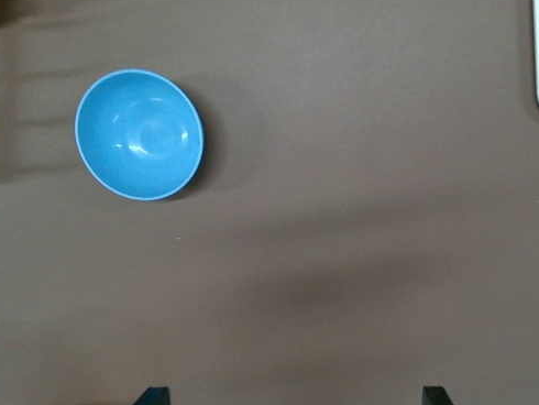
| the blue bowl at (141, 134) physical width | 13.6 centimeters |
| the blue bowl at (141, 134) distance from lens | 48.5 centimeters |
